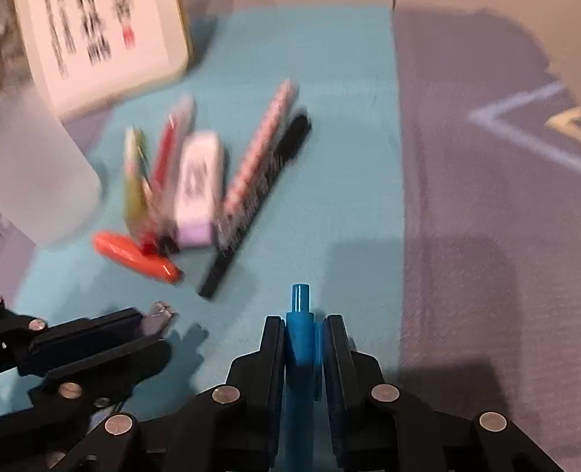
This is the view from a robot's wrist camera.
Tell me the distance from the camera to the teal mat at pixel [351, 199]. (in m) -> Depth: 0.191 m.
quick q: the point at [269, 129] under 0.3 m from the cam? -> yes
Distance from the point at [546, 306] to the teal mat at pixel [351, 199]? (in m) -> It comes to 0.119 m.
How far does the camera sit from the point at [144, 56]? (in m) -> Maybe 0.287 m.
